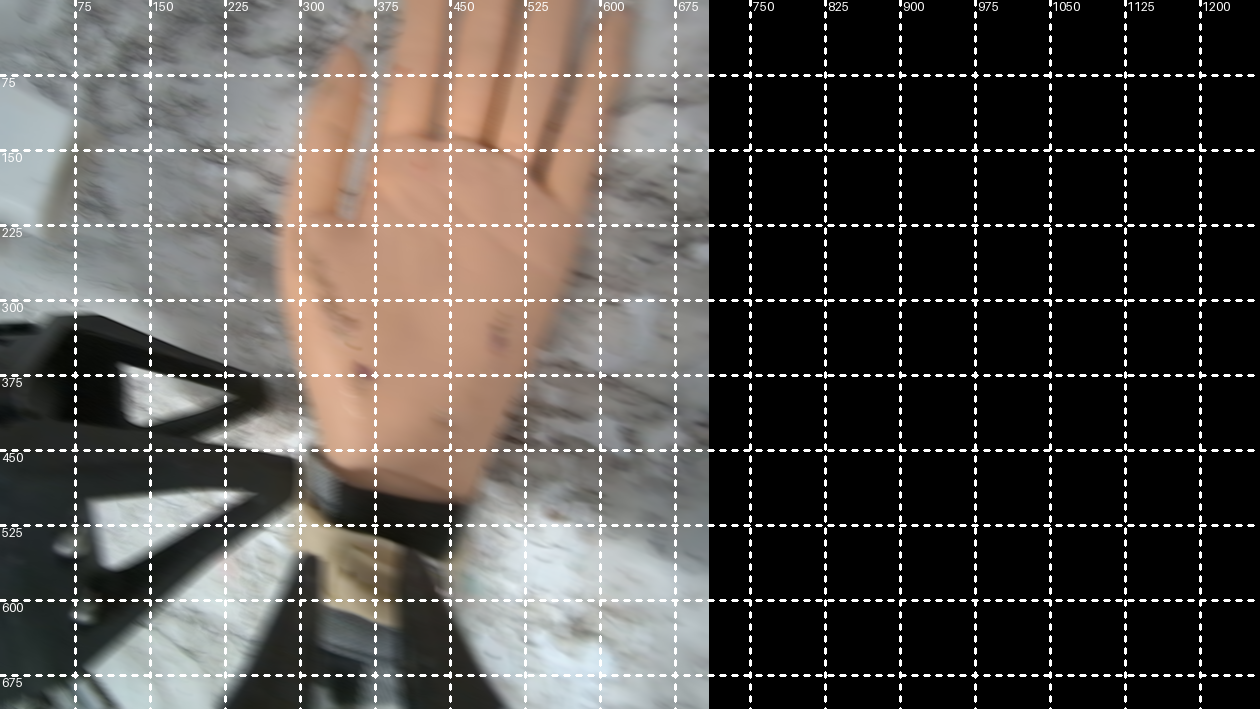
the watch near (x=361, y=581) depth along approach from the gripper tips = 0.5 centimetres
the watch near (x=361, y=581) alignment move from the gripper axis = right: 0.3 centimetres, down: 0.8 centimetres
